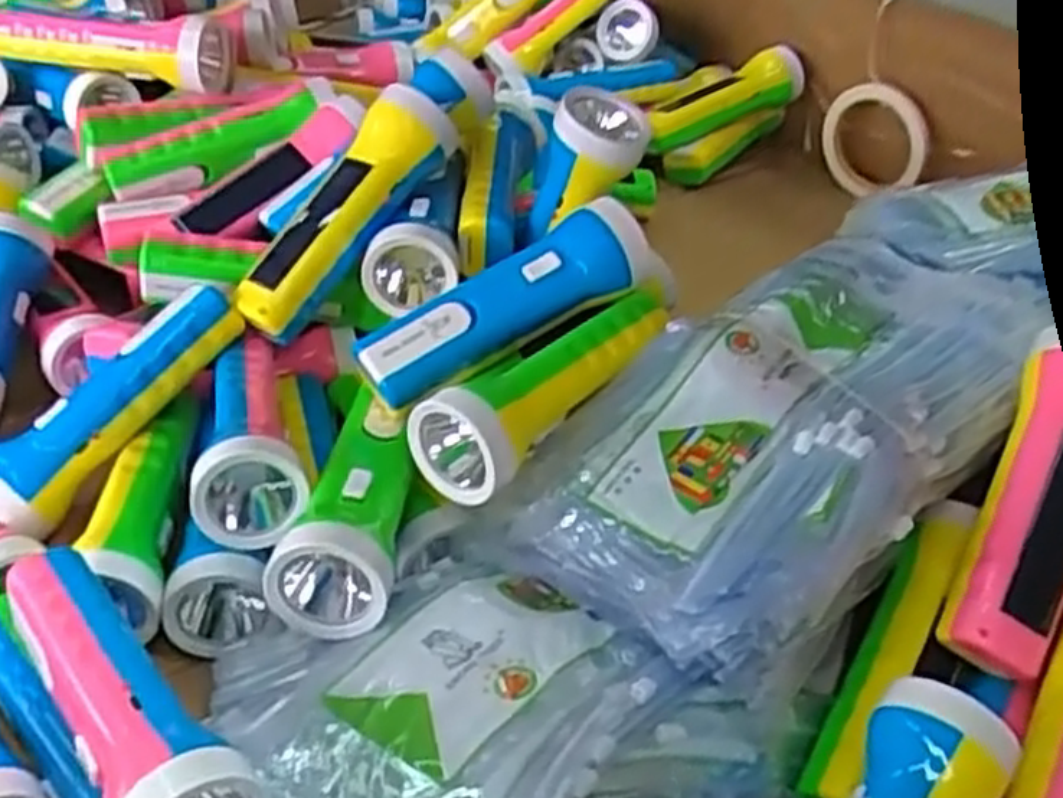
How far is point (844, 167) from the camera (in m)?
0.911
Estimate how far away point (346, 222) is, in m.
0.594
